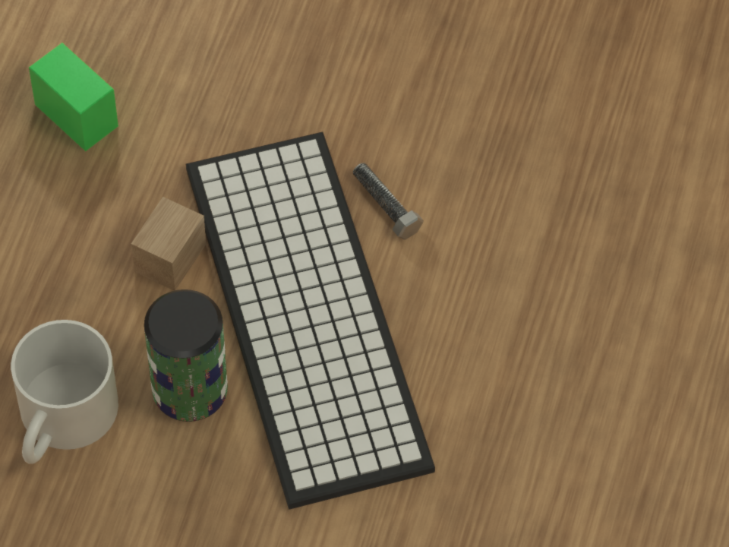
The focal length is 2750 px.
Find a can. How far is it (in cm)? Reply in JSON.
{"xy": [186, 355], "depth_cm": 228.2}
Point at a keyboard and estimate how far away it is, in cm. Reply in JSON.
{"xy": [308, 321], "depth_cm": 241.8}
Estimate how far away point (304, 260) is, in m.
2.449
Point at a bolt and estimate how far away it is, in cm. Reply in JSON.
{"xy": [389, 203], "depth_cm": 247.8}
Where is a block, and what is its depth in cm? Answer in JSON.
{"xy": [168, 243], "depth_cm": 242.0}
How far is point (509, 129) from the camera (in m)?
2.543
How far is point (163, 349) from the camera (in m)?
2.284
